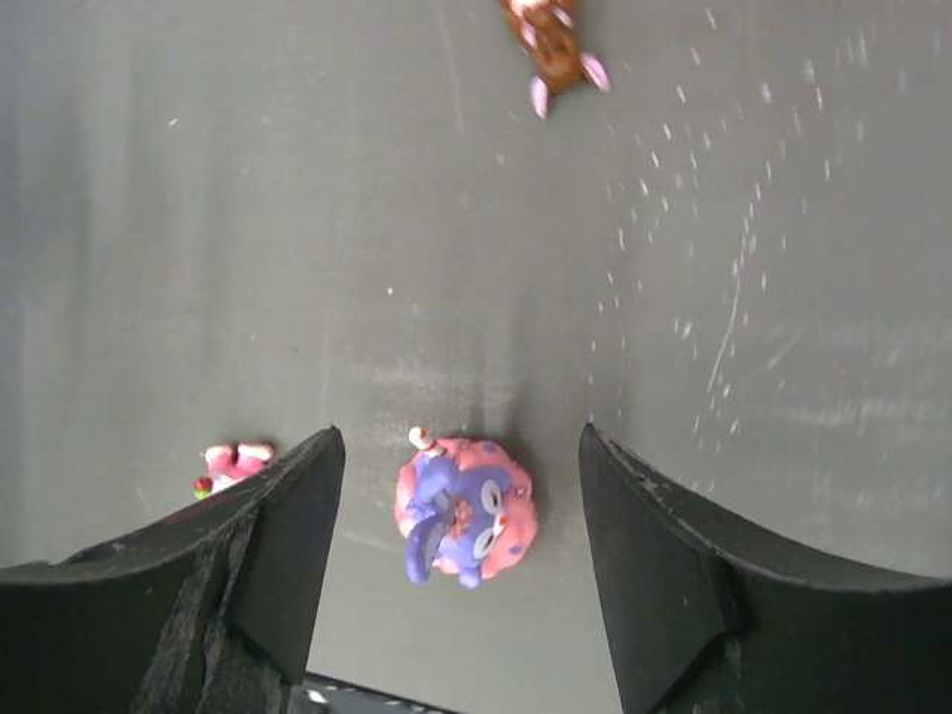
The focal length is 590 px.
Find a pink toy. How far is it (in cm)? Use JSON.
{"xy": [457, 484], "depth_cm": 20.8}
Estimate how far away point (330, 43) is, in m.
0.288
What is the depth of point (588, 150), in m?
0.245
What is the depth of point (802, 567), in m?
0.068
